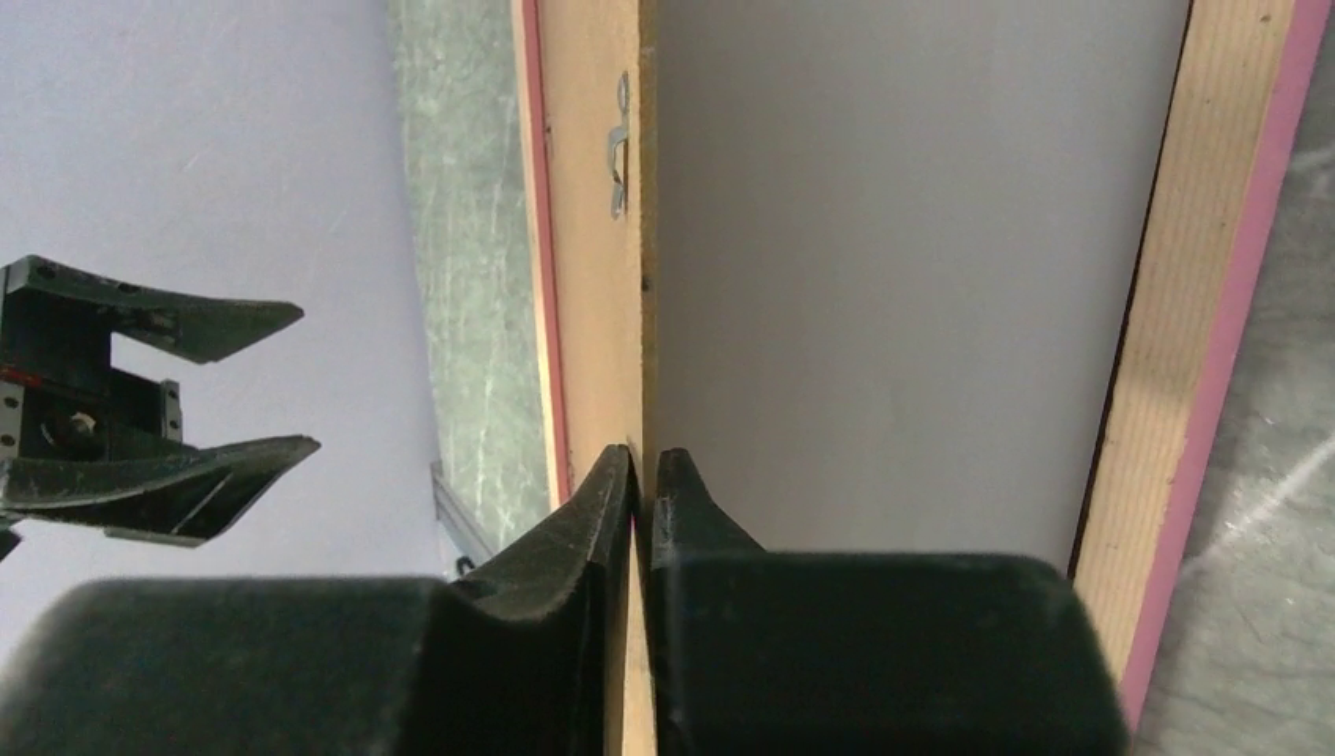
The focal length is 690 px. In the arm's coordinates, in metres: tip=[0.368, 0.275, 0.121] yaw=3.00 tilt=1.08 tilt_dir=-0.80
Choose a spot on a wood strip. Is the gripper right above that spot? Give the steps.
Wood strip: pixel (1235, 109)
Where the gripper would land: (907, 392)
Error right in the picture ≈ 0.055 m
Error up in the picture ≈ 0.074 m
Picture right, in the arm's axes = (cos(yaw), sin(yaw)) = (cos(3.00), sin(3.00)) = (-0.990, 0.141)
Picture up, in the arm's axes = (-sin(yaw), cos(yaw)) = (-0.141, -0.990)
Move = error right × picture right + error up × picture up = 0.055 × (-0.990, 0.141) + 0.074 × (-0.141, -0.990) = (-0.065, -0.066) m
Target = tip + move = (0.368, 0.275) + (-0.065, -0.066) = (0.303, 0.209) m
Length of the move = √((-0.065)² + (-0.066)²) = 0.093 m
Lined up (within 0.02 m)? 0.093 ≥ 0.02, so no
